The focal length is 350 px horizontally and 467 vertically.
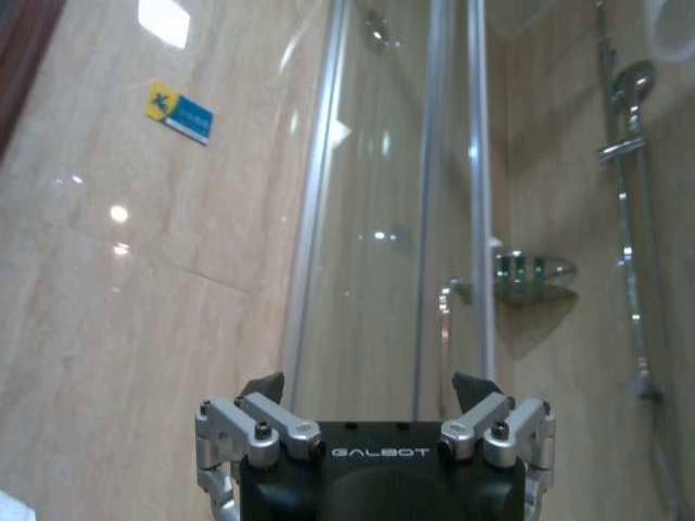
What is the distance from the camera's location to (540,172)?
1.28 m

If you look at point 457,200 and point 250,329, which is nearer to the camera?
point 457,200

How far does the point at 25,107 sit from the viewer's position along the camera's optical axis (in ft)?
1.89

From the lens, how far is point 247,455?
5.13 inches

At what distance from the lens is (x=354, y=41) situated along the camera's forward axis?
3.068 ft

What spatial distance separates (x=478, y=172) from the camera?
0.47m

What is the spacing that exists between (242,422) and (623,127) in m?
1.30

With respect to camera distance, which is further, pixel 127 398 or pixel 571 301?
pixel 571 301

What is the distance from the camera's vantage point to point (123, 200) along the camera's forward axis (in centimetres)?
62.8

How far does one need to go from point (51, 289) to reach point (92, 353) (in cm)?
9.6

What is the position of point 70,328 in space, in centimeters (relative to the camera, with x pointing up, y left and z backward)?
(-7.1, 45.1, -55.9)

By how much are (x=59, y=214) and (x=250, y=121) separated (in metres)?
0.38

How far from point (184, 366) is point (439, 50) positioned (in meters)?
0.59

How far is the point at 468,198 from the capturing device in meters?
0.48

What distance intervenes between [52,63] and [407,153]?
618 mm

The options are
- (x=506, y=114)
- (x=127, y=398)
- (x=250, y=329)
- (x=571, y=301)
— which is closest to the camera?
(x=127, y=398)

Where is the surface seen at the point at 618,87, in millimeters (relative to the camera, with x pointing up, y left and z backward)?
(425, -823, -1113)

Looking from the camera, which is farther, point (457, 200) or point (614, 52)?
point (614, 52)

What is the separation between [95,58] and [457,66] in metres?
0.64

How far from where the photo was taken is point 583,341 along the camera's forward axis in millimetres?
1010

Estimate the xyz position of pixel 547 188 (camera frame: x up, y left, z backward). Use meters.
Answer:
(0.209, -0.671, -1.238)

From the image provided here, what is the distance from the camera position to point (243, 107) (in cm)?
78.7

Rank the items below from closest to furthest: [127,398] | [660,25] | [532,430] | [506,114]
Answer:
[532,430] < [660,25] < [127,398] < [506,114]
